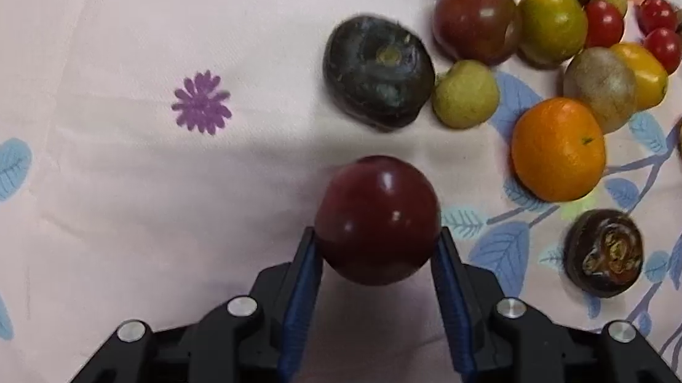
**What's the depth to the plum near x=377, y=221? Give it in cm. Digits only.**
9.4

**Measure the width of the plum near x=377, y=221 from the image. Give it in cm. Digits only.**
3.3

